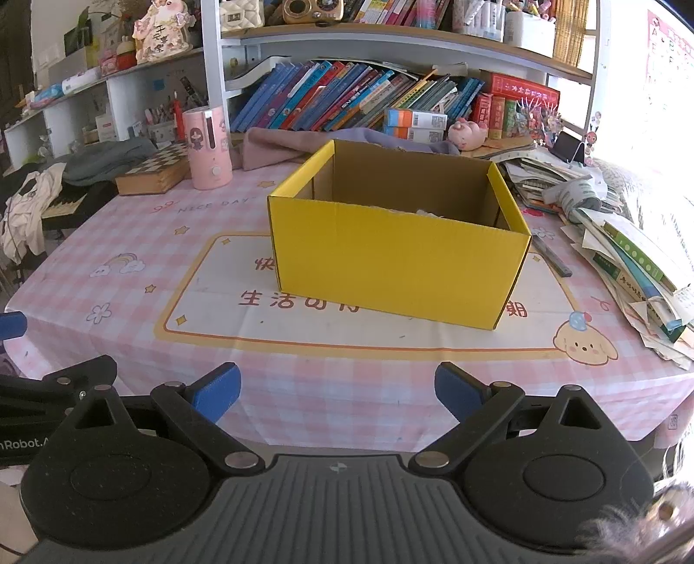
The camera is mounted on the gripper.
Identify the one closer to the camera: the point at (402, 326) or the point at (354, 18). point at (402, 326)
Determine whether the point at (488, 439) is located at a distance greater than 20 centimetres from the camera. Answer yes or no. no
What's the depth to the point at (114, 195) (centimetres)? 63.6
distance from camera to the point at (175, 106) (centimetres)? 69.4
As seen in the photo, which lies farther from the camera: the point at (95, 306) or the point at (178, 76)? point at (178, 76)
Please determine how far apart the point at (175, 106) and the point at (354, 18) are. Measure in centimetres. 51.6
